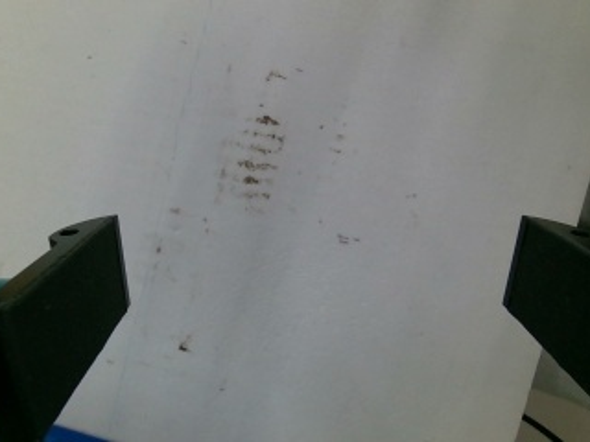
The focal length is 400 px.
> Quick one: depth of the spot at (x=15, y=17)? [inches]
Approximately 11.3 inches.
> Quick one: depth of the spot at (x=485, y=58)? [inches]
Approximately 11.5 inches.
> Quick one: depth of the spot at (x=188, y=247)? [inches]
Approximately 11.6 inches.
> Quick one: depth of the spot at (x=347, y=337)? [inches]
Approximately 11.7 inches.
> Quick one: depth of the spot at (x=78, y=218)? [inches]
Approximately 11.5 inches.
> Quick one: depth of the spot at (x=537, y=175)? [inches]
Approximately 11.6 inches.
